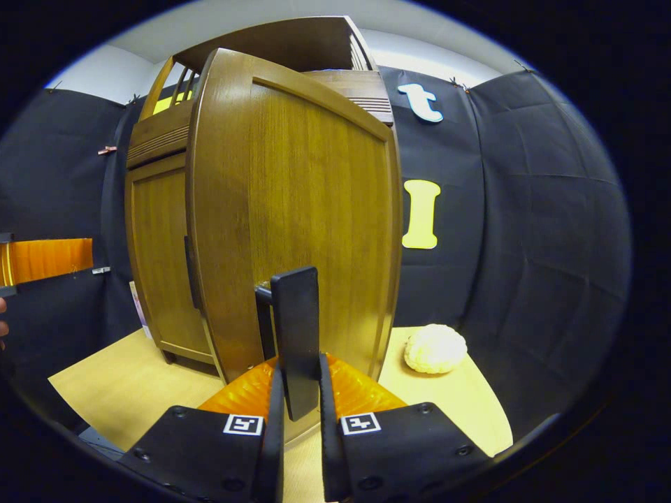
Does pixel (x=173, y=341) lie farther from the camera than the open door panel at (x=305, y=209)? yes
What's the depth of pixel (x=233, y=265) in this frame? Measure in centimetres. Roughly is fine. ~12 cm
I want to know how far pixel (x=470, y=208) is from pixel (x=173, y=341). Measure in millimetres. ~1247 mm
